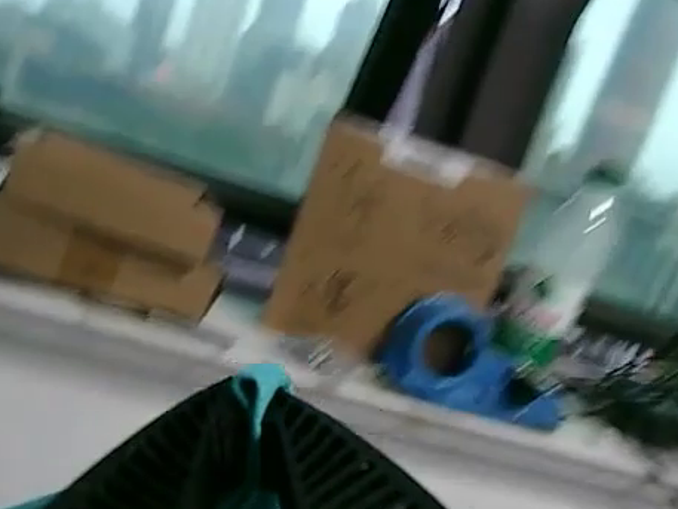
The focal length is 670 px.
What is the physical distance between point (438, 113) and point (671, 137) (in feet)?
1.205

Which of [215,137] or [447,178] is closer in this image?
[447,178]

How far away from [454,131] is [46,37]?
1.424 ft

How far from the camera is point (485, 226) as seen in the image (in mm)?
590

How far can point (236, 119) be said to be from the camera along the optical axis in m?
0.755

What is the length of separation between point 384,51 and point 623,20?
33.1 centimetres

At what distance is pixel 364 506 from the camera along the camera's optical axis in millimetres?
93

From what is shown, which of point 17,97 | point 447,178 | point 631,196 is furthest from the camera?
point 631,196

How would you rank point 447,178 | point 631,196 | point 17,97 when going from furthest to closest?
point 631,196, point 17,97, point 447,178

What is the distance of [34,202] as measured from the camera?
1.481 ft

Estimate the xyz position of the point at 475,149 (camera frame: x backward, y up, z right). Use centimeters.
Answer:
(-67.5, 10.2, 13.1)

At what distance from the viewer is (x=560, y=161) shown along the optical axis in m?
0.839

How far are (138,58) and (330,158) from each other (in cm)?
30.3

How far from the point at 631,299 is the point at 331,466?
880 mm

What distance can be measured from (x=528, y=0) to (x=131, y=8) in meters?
0.399

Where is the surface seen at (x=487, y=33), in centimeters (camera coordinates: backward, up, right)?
(-65.9, 20.7, 13.8)

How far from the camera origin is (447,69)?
658 millimetres

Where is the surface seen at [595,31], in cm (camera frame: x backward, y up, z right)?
(-81.2, 25.2, 29.0)

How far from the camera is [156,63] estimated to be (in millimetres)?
728

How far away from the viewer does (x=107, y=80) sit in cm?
72.1

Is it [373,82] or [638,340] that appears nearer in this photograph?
[373,82]

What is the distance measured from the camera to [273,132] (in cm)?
76.5

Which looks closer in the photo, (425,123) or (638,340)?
(425,123)
